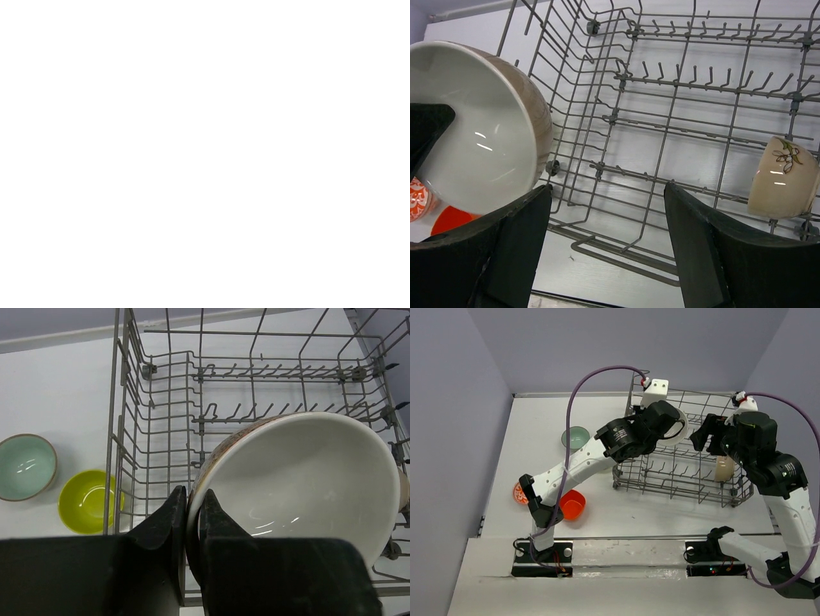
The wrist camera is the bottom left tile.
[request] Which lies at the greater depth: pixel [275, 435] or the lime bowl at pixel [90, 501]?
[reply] The lime bowl at pixel [90, 501].
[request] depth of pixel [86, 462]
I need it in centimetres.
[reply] 50 cm.
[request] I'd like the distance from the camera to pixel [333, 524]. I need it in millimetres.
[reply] 156 mm.
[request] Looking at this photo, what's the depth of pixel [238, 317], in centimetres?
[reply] 61 cm.
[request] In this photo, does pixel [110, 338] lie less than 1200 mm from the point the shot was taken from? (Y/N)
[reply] Y.
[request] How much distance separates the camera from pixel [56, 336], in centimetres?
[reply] 57 cm.
